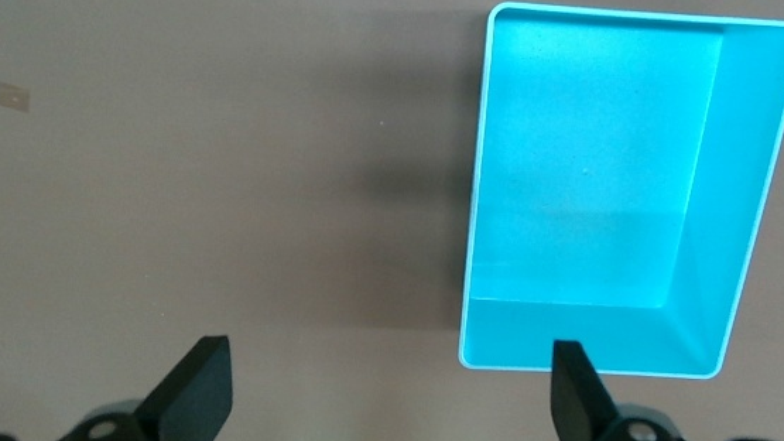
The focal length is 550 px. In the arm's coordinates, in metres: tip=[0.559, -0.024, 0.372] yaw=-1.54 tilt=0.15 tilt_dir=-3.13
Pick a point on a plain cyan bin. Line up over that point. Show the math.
Plain cyan bin: pixel (632, 127)
Going straight down, the gripper lands at: (418, 113)
Error right in the picture ≈ 0.207 m
Error up in the picture ≈ -0.015 m
Picture right, in the arm's axes = (cos(yaw), sin(yaw)) = (cos(-1.54), sin(-1.54)) = (0.031, -1.000)
Picture up, in the arm's axes = (-sin(yaw), cos(yaw)) = (1.000, 0.031)
Move = error right × picture right + error up × picture up = 0.207 × (0.031, -1.000) + (-0.015) × (1.000, 0.031) = (-0.009, -0.207) m
New position = tip + move = (0.559, -0.024) + (-0.009, -0.207) = (0.550, -0.231) m
Length of the move = √((-0.009)² + (-0.207)²) = 0.207 m
Lined up before the move (within 0.02 m)? 0.207 ≥ 0.02, so no
